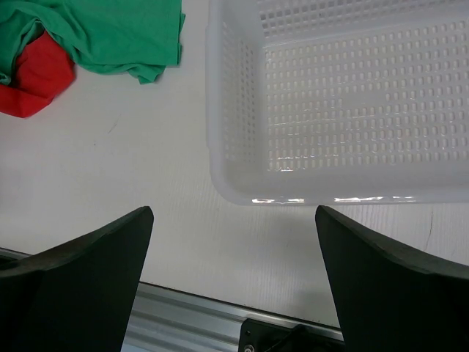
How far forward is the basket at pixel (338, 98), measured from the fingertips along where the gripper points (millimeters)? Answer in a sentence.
In the gripper's forward direction, the gap from the tips to the basket at pixel (338, 98) measures 239 millimeters.
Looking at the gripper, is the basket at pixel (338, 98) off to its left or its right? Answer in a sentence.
To bring the tool in line with the basket at pixel (338, 98), nudge it right.
